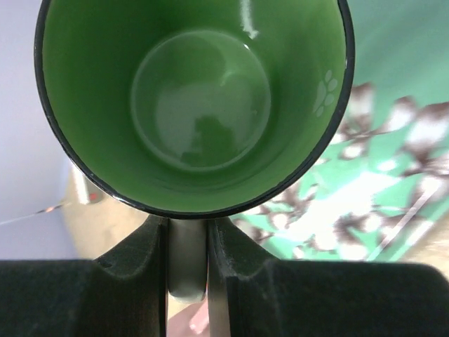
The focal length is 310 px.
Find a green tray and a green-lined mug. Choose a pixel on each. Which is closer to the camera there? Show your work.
Green tray: at (397, 168), depth ~ 18.8 cm
Green-lined mug: at (195, 88), depth ~ 14.4 cm
Depths: 14.4 < 18.8
Closer: green-lined mug
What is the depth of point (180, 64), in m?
0.143
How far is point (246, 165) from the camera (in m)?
0.130
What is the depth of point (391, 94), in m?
0.181
